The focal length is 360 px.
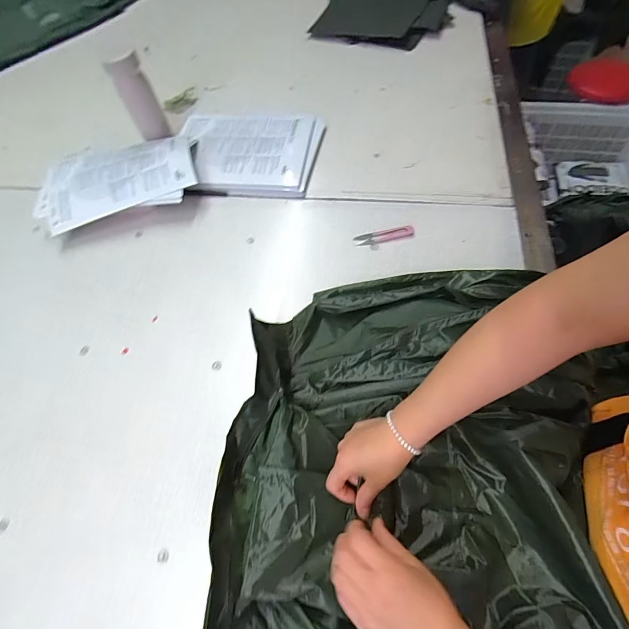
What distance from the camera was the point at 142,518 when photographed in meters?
0.47

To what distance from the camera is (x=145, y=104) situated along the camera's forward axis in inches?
28.93

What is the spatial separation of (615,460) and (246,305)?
0.51m

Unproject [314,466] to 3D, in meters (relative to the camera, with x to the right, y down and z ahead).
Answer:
(0.000, 0.188, 0.448)

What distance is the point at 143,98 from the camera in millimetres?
725

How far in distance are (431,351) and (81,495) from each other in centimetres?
50.5

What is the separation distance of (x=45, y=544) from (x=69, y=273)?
42.9cm

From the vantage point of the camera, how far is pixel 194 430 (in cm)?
50.6

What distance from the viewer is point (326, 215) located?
67.6 centimetres

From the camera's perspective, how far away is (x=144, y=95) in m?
0.72

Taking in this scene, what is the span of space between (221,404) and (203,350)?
9.5 centimetres

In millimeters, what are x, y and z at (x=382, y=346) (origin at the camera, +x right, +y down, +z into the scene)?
(93, 44, 489)

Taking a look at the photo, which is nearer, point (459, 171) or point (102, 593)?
point (102, 593)

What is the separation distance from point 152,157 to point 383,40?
26.24 inches

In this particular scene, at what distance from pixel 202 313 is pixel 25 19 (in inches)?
48.03

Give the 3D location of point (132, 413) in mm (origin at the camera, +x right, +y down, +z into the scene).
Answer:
(-268, 145, 531)

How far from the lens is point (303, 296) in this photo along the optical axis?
1.943 feet

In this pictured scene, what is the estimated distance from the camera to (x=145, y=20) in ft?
3.19

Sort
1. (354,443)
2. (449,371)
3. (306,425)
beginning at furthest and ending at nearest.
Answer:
(306,425), (354,443), (449,371)

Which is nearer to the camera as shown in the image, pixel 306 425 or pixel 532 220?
pixel 306 425

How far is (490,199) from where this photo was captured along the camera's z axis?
66.0 centimetres

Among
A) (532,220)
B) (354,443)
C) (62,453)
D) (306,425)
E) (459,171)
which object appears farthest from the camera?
(459,171)

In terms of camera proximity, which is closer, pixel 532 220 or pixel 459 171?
pixel 532 220
